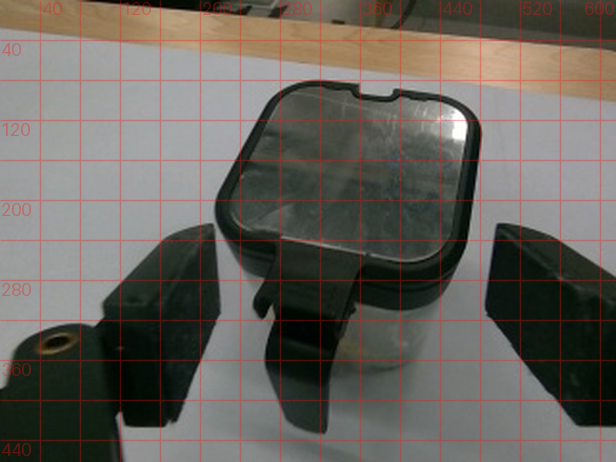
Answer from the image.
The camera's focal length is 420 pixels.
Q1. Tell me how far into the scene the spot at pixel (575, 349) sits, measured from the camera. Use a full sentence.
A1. From where the picture was taken, the spot at pixel (575, 349) is about 6.9 centimeters away.

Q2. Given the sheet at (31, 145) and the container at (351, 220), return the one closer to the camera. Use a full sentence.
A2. Comparing the sheet at (31, 145) with the container at (351, 220), the nearer to the camera is the container.

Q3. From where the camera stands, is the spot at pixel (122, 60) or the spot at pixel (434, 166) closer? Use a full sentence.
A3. The nearer to the camera, of the spot at pixel (122, 60) and the spot at pixel (434, 166), is the spot at pixel (434, 166).

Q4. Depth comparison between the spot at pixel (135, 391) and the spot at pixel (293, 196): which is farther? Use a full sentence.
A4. Depth comparison of the spot at pixel (135, 391) and the spot at pixel (293, 196): the farther is the spot at pixel (293, 196).

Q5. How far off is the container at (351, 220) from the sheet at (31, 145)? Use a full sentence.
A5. The container at (351, 220) lies at a distance from the sheet at (31, 145) of about 26.1 centimeters.

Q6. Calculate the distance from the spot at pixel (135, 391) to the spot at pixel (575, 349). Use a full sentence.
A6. The segment joining the spot at pixel (135, 391) and the spot at pixel (575, 349) has a length of 7.4 centimeters.

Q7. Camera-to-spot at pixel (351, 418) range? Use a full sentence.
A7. The spot at pixel (351, 418) lies at roughly 16.6 centimeters from the camera.

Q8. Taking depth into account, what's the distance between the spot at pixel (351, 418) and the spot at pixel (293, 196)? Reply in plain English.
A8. Straight-line distance, the spot at pixel (351, 418) to the spot at pixel (293, 196): 9.9 centimeters.

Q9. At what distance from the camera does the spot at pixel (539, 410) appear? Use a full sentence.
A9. The spot at pixel (539, 410) is at a depth of 15.9 centimeters.

